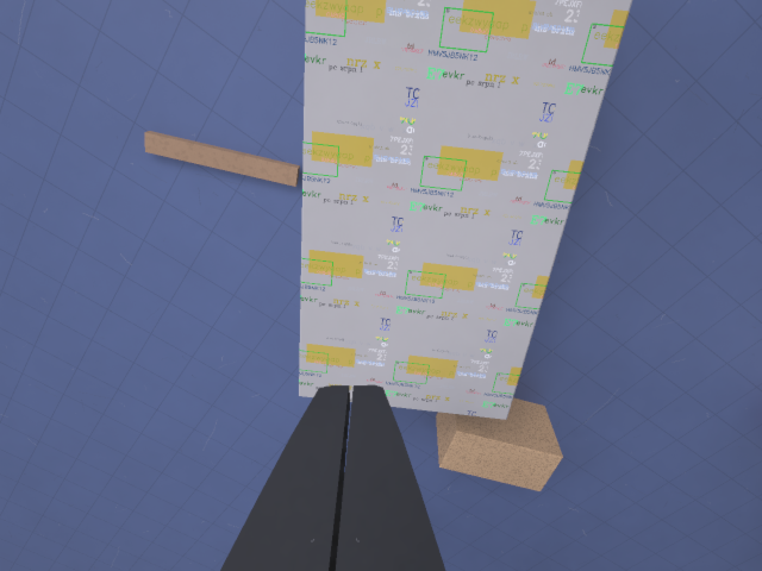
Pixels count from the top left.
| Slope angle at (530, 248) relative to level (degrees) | 0 deg |
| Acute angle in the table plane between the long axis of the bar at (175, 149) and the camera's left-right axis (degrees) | 12 deg |
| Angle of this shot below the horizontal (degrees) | 62 deg |
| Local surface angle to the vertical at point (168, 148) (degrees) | 90 deg |
